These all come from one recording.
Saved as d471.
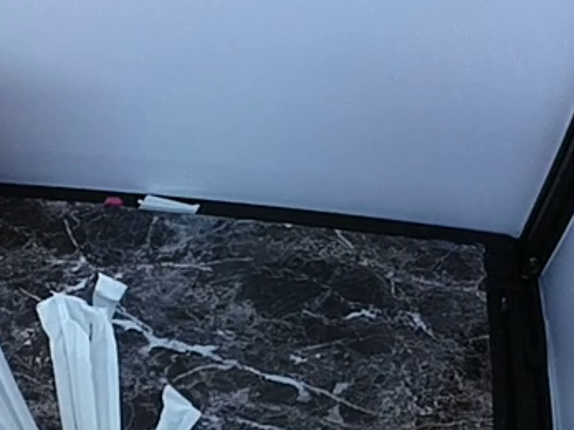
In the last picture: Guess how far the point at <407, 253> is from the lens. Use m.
0.515 meters.
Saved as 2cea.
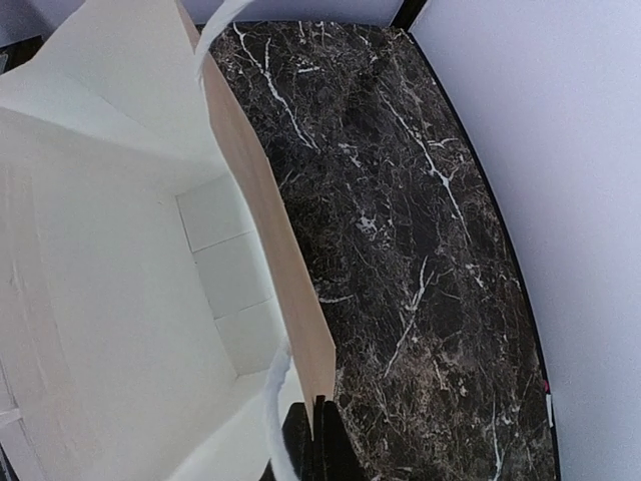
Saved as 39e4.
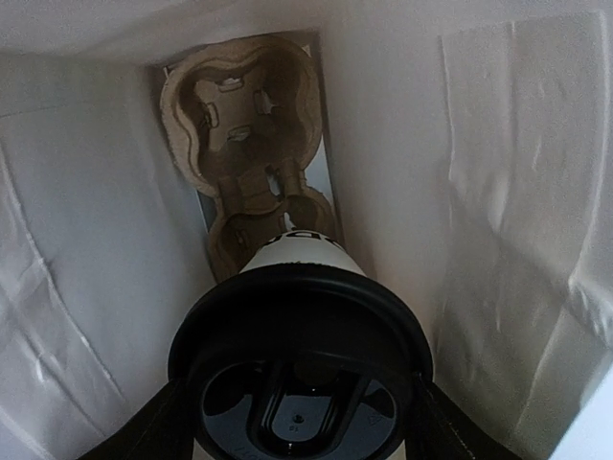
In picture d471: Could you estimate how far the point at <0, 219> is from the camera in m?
0.544 meters.
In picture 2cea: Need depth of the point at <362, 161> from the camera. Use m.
0.465 meters.
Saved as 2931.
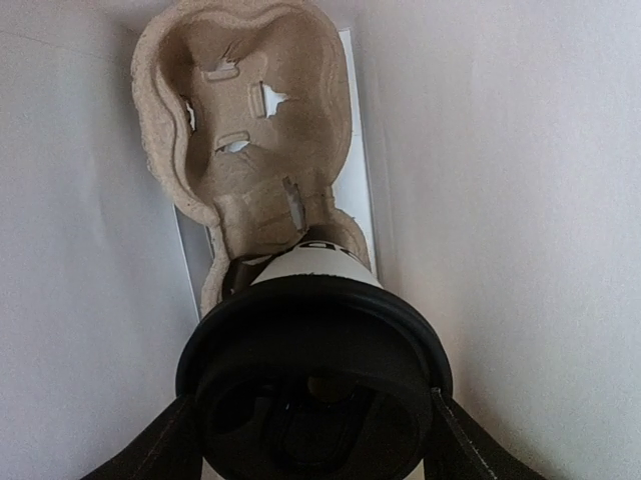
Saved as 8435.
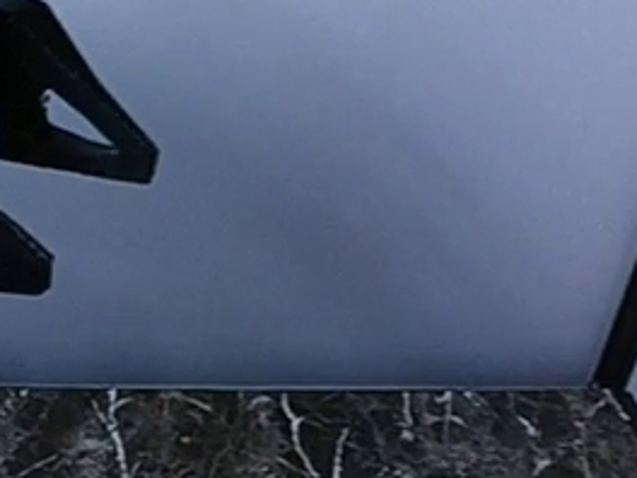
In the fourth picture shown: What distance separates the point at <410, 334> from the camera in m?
0.090 meters.
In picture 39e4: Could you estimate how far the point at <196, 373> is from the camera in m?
0.078 meters.
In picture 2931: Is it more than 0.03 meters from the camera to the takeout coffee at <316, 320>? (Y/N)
Y.
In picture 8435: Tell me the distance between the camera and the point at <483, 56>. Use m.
0.687 meters.
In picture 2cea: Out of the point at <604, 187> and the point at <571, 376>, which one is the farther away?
The point at <571, 376>.
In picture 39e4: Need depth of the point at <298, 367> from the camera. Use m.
0.078 meters.
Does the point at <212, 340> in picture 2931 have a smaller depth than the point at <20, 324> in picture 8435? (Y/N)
Y.
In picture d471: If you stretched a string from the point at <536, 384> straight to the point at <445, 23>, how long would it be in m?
0.311 meters.
